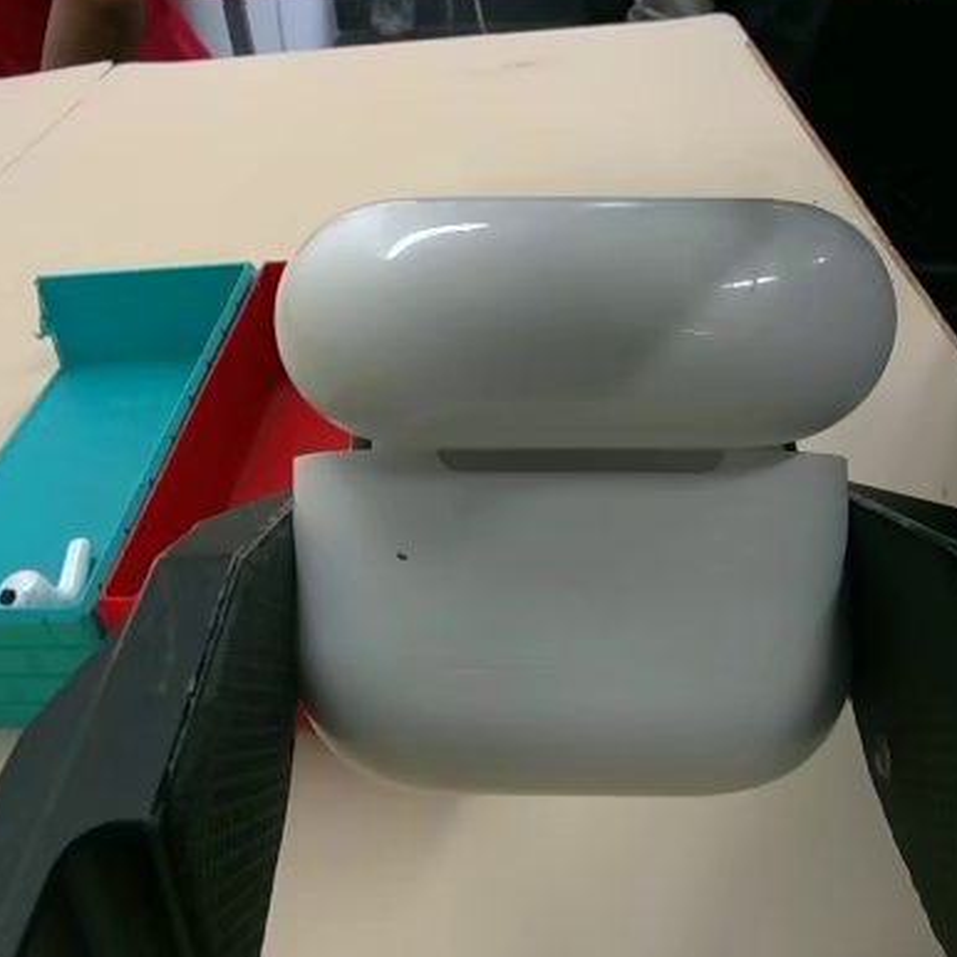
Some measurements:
The picture puts the case seen at (568, 502) at a depth of 0.085 m.
The case seen at (568, 502) has a width of 0.050 m.
